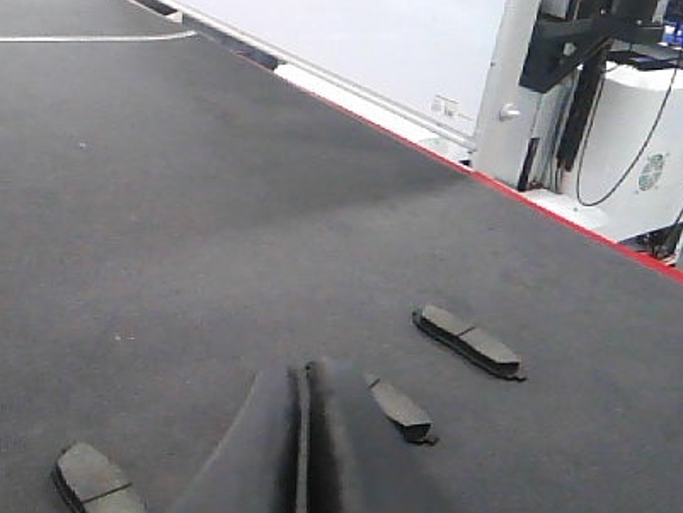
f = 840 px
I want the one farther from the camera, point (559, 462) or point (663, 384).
Point (663, 384)
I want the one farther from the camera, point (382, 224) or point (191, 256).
Point (382, 224)
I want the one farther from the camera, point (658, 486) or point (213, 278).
Point (213, 278)
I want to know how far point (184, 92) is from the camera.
1261 millimeters
